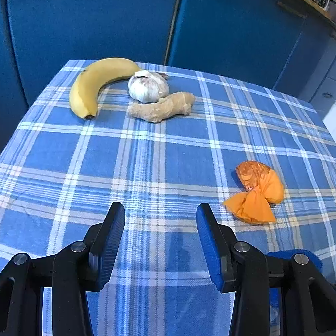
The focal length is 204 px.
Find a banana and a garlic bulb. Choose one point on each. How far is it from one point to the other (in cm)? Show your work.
Banana: at (98, 84), depth ≈ 25.8 cm
Garlic bulb: at (148, 87), depth ≈ 25.4 cm
Gap across the image ≈ 7.0 cm
Depth gap = 25.8 - 25.4 = 0.4 cm
Distance = √(gap across the image² + depth gap²) = √(7.0² + 0.4²) = 7.0 cm
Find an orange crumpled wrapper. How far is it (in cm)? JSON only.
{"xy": [258, 194], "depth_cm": 18.9}
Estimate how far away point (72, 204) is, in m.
0.169
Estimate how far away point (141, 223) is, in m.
0.170
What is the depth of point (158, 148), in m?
0.226
